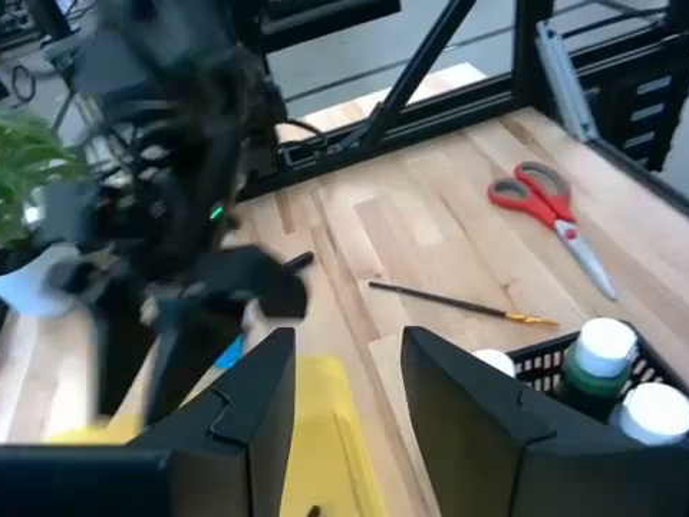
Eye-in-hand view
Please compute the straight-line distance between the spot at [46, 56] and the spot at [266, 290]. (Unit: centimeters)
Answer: 95.0 centimeters.
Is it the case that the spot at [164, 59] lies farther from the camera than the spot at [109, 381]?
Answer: No.
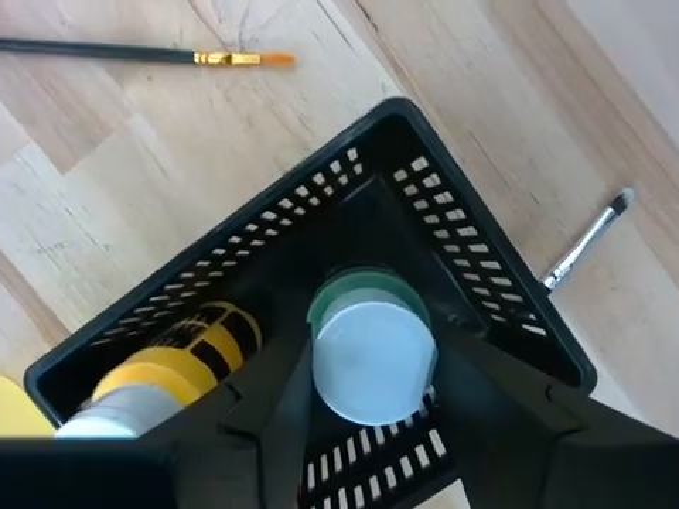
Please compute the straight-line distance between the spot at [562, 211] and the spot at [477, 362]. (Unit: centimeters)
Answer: 13.5 centimeters.
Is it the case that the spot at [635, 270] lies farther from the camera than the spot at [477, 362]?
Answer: Yes.
